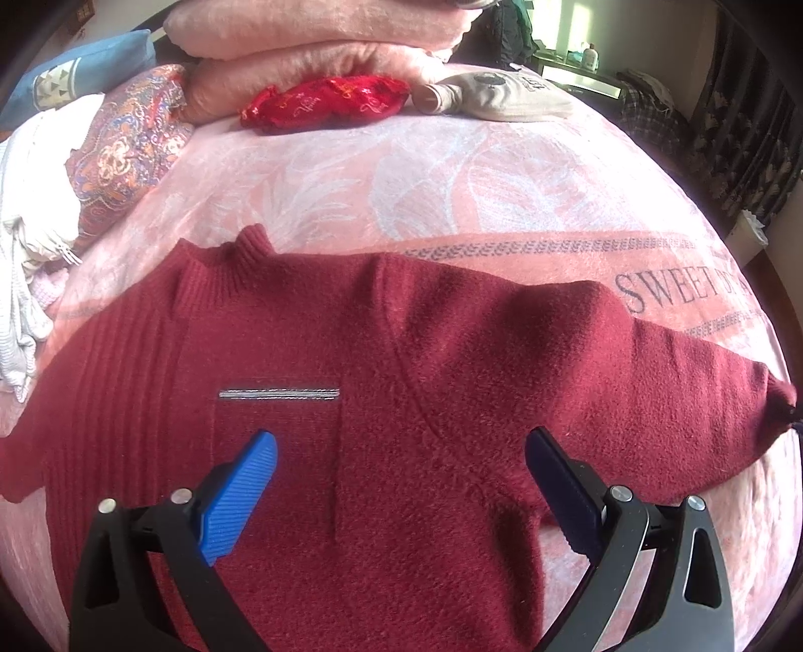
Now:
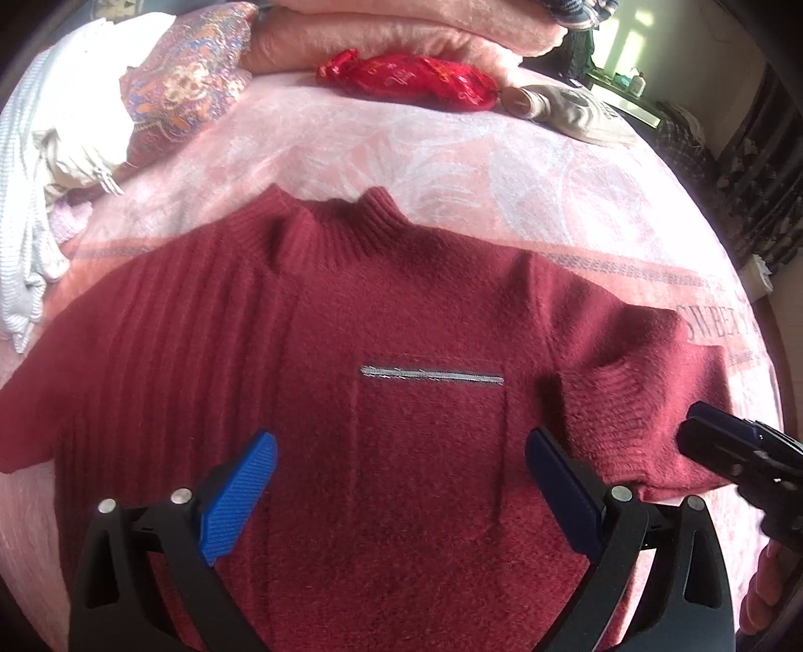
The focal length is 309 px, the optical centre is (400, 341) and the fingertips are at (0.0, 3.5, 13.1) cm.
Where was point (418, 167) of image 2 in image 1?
[304, 193]
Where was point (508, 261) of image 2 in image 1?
[354, 270]
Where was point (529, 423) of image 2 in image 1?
[365, 437]
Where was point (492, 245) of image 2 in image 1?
[339, 257]
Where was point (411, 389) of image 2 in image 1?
[253, 408]
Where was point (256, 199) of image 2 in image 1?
[168, 255]
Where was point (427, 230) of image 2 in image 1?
[278, 258]
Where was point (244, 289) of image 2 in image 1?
[153, 336]
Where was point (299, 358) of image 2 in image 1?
[181, 388]
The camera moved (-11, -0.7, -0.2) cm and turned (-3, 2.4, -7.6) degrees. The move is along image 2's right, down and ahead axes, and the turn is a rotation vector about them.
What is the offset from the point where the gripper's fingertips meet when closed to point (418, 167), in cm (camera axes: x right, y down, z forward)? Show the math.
Match in image 1: (304, 193)
Lens distortion: too large to triangulate
Estimated depth ≈ 27.8 cm
Right of the camera ≈ 1.9 cm
Down from the camera ≈ -17.7 cm
From the fingertips = (right, down, depth) - fingertips = (1.9, -17.7, 27.8) - (0.0, 3.5, 13.1) = (1.9, -21.2, 14.7) cm
Is that point where the fingertips would close? no
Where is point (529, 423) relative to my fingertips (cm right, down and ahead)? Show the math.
Match in image 1: (365, 437)
Lens distortion: too large to triangulate
Estimated depth ≈ 16.8 cm
Right of the camera ≈ 7.7 cm
Down from the camera ≈ 4.9 cm
From the fingertips = (right, down, depth) - fingertips = (7.7, 4.9, 16.8) - (0.0, 3.5, 13.1) = (7.7, 1.4, 3.7) cm
Is that point where the fingertips would close? no
